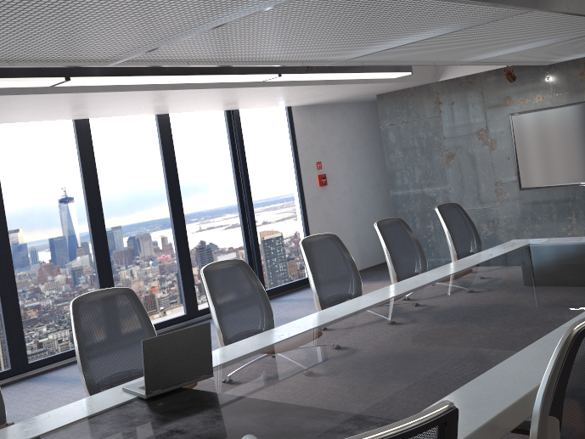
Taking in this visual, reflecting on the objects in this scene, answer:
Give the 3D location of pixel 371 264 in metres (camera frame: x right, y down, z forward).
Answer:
(1.22, 0.69, 11.78)

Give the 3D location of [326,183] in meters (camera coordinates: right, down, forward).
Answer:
(0.49, -0.52, 11.03)

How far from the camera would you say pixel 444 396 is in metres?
2.95

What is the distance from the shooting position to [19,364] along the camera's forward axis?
7.47 meters

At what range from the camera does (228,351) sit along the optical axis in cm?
417

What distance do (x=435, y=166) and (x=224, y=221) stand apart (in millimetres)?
2945

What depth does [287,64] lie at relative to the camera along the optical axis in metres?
4.36

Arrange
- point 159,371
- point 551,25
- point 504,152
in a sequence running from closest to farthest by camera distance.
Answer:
point 159,371
point 551,25
point 504,152

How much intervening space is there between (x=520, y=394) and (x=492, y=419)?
0.26 m

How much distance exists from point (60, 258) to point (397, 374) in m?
5.42

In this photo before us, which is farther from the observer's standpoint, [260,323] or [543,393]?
[260,323]

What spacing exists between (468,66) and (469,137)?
903mm

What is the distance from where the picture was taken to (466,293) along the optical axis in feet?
16.0

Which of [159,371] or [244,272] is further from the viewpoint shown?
[244,272]

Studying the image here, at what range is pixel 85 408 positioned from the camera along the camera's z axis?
136 inches

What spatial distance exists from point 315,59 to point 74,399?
149 inches

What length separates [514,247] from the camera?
6.52m

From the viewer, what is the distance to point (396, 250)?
6130 mm

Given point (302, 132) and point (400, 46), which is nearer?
point (400, 46)

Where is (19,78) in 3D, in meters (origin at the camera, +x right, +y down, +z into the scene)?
(-1.63, -0.84, 4.41)

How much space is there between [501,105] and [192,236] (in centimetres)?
418

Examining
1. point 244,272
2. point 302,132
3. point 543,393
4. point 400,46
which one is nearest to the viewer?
point 543,393

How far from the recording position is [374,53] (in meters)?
4.59
